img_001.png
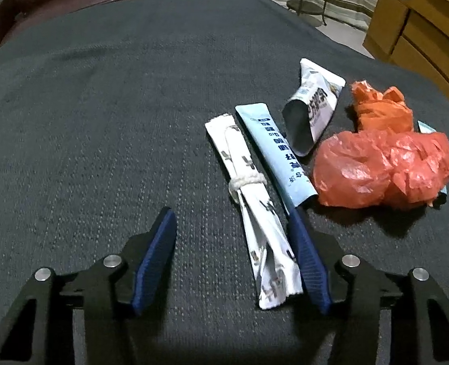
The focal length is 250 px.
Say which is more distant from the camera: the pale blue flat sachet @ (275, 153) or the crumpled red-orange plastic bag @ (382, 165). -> The pale blue flat sachet, by depth.
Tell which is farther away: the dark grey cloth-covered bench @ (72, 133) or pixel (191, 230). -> the dark grey cloth-covered bench @ (72, 133)
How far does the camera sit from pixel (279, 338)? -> About 97 millimetres from the camera.
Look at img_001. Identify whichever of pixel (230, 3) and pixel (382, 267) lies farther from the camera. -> Pixel (230, 3) sits farther back.
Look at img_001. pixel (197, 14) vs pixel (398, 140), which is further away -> Pixel (197, 14) is the farther one.
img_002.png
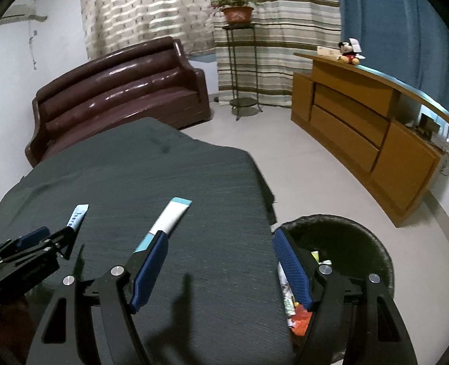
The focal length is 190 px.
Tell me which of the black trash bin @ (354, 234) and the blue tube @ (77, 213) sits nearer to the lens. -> That would be the blue tube.
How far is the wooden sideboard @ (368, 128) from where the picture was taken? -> Looks like 758 millimetres.
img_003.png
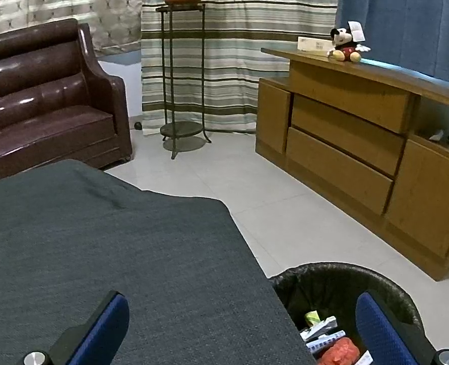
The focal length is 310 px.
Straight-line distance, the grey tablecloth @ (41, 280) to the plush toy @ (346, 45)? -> Just about 1482 millimetres.
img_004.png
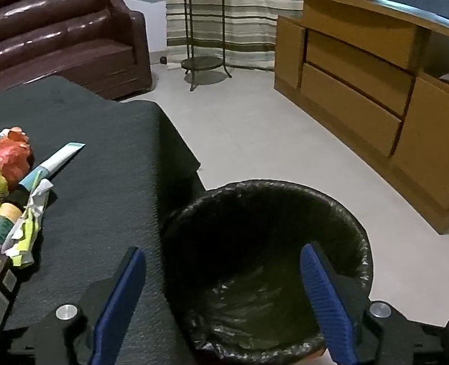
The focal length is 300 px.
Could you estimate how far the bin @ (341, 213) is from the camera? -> Approximately 323 millimetres.
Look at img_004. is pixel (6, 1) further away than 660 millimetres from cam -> Yes
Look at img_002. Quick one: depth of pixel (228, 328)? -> Depth: 99 millimetres.
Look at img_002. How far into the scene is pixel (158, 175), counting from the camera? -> The camera is 236 millimetres from pixel (158, 175).
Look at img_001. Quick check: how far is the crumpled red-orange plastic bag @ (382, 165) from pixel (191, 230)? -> Roughly 106 millimetres.
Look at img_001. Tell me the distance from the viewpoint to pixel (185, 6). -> Roughly 309 millimetres.
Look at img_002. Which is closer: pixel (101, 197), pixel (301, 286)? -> Pixel (301, 286) is the nearer one.
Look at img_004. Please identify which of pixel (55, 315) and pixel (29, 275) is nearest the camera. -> Pixel (55, 315) is nearer.
